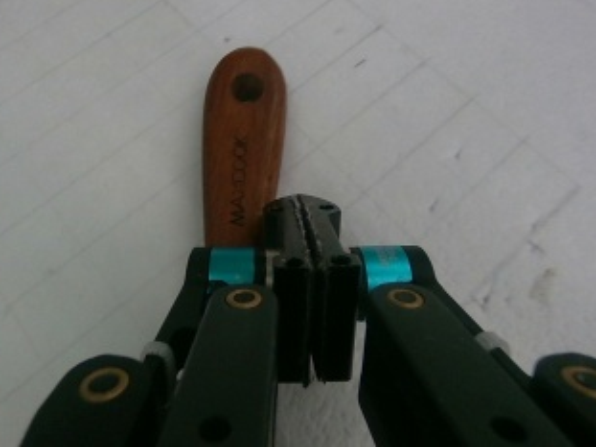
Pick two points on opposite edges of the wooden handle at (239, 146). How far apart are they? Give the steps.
Physical size ≈ 2.1 cm
Opposite edges: (204, 146), (282, 146)
Size in the image = 282 − 204 = 78 px
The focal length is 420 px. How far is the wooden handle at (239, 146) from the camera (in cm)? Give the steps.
Depth = focal length × physical size / size in the image = 420 × 2.1 / 78 = 11.3 cm
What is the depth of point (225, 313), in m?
0.066
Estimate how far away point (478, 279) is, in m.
0.110
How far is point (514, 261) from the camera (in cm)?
11.2
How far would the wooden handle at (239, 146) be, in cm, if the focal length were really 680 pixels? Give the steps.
Depth = focal length × physical size / size in the image = 680 × 2.1 / 78 = 18.3 cm
